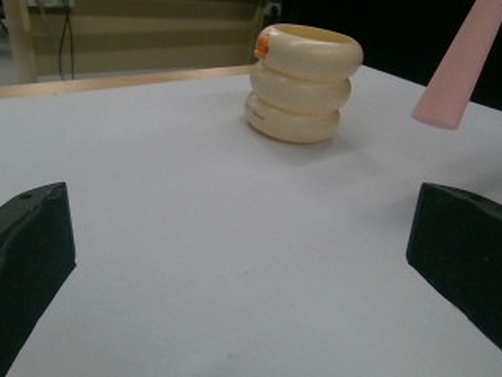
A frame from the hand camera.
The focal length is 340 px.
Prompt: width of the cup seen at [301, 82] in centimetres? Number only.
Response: 9.8

